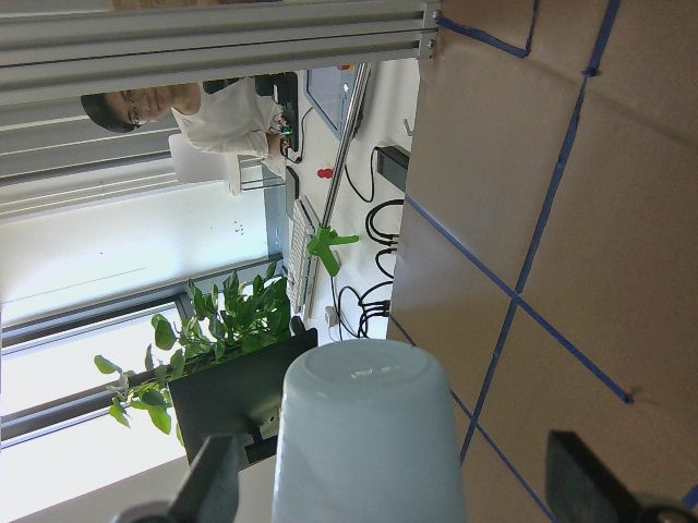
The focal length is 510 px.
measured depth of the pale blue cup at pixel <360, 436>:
14.8 centimeters.
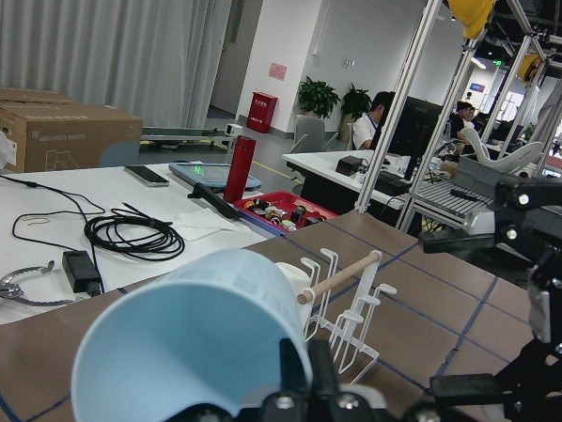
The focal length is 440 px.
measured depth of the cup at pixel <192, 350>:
19.6 centimeters.
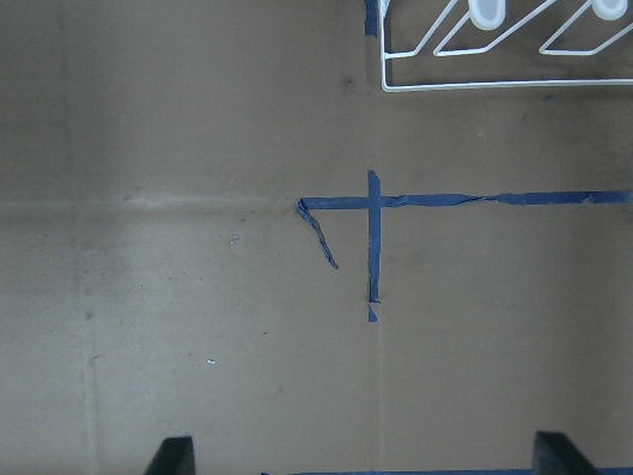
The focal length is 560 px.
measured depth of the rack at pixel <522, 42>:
45.2 centimeters.
